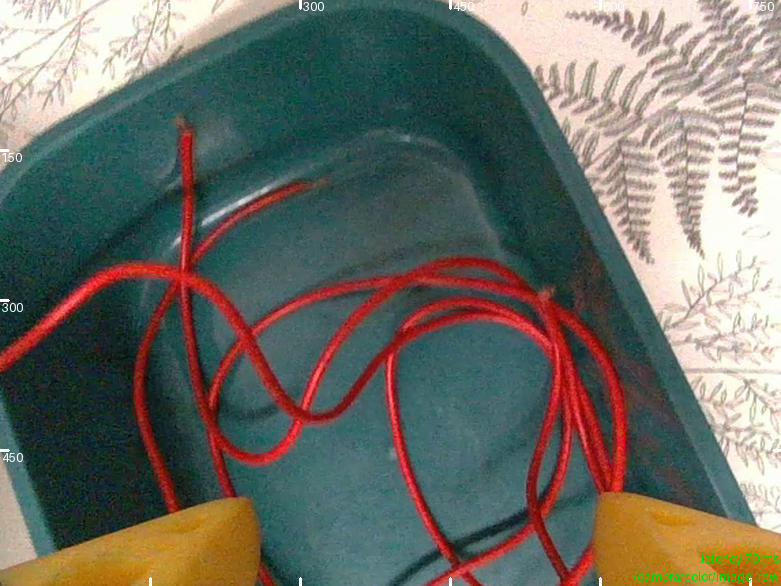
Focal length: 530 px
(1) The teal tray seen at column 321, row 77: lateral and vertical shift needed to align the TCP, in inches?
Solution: 1.2 in left; 2.8 in up.
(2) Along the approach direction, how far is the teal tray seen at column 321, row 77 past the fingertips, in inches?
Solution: 4.1 in.
